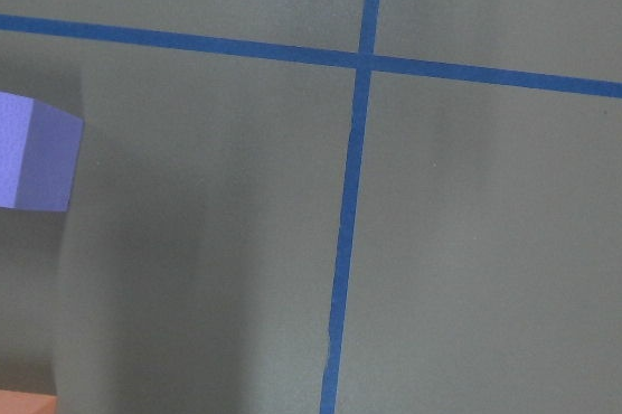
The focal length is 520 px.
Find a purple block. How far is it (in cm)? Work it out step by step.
Position in the image: (25, 140)
Edge pixels: (9, 207), (29, 99)
Size in pixels = √((29 - 9)² + (207 - 99)²) = 110 px
True size ≈ 5.9 cm
Distance from the camera = focal length × true size / size in pixels = 520 × 5.9 / 110 = 27.9 cm
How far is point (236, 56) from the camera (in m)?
0.340
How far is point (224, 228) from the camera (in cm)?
34.2
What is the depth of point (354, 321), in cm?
34.6
